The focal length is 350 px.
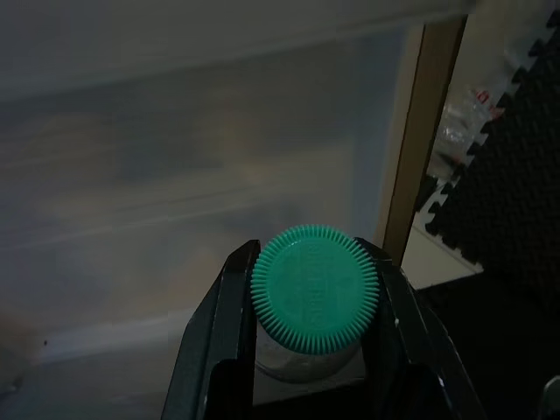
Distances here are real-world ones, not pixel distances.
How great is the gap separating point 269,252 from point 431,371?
1.61 inches

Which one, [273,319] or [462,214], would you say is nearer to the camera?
[273,319]

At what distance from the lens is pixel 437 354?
6.8cm

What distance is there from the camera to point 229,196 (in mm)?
280

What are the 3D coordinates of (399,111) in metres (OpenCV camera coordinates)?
(0.075, -0.065, 0.225)

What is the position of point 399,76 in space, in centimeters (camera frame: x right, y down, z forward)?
(6.8, -8.0, 20.5)

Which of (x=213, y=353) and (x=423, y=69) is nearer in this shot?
(x=213, y=353)

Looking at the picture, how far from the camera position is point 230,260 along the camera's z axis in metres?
0.092

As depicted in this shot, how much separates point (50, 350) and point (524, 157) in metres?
0.864

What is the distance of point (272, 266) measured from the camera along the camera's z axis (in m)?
0.080

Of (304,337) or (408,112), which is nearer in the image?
(304,337)

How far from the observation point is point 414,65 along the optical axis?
0.663ft

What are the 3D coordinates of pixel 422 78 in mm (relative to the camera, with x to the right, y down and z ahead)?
(85, -81, 211)

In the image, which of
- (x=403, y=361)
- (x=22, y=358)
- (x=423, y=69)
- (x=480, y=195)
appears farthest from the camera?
(x=480, y=195)

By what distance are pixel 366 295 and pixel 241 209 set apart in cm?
22.1

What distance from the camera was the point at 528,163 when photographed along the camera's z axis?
700mm

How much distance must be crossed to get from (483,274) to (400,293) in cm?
80.4

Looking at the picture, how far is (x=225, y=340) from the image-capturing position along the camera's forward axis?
0.071m

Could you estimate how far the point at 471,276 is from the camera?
760 millimetres

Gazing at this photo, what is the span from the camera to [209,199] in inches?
10.96

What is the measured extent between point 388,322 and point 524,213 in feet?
2.563

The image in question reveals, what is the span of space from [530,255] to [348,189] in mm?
620

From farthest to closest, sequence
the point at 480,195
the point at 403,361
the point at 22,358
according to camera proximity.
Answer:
1. the point at 480,195
2. the point at 22,358
3. the point at 403,361
